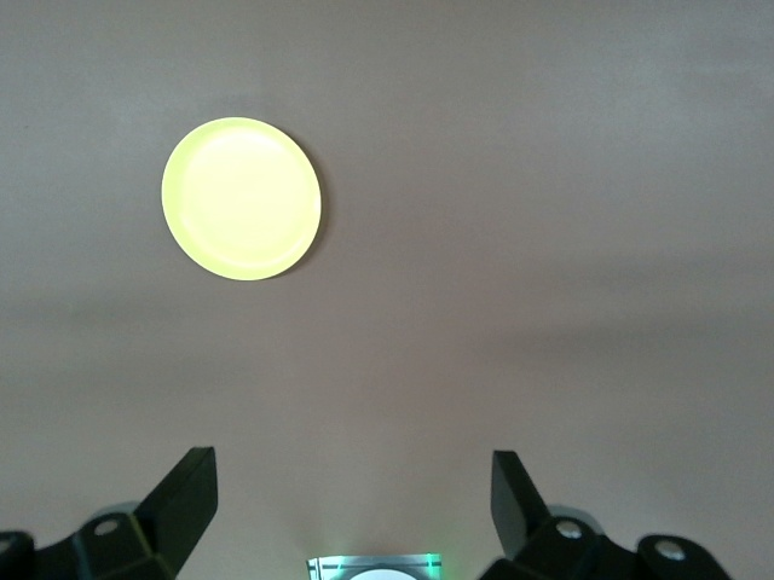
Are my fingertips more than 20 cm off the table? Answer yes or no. yes
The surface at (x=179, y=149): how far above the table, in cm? about 1.7 cm
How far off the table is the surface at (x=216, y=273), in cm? about 1.5 cm
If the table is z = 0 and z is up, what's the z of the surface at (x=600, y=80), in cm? about 0.0 cm
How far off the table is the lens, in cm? about 55.9 cm
